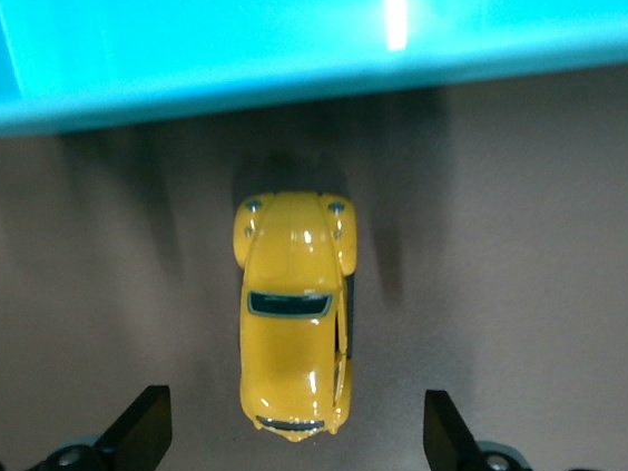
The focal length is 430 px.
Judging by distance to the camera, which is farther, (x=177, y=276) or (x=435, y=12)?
(x=177, y=276)

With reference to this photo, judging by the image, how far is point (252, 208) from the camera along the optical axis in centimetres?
17.2

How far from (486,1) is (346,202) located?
0.295 feet

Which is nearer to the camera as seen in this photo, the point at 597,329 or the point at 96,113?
the point at 96,113

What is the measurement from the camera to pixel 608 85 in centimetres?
16.1

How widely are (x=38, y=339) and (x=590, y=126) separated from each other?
258 millimetres

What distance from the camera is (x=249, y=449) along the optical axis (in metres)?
0.207

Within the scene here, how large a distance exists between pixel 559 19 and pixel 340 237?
0.114m

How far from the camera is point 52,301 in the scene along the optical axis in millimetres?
200

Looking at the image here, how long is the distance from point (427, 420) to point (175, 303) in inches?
4.65

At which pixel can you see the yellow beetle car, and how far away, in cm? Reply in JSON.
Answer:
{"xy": [292, 313], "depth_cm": 16.0}

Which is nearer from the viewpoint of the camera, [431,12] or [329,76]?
[329,76]

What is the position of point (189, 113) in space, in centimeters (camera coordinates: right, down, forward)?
(-4.9, -4.8, 17.2)

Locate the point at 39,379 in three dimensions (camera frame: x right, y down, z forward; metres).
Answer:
(-0.133, 0.070, 0.209)

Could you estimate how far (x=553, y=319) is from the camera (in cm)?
18.1

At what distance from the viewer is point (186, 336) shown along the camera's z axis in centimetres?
19.8

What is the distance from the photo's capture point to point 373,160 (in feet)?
0.575

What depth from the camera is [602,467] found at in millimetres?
193
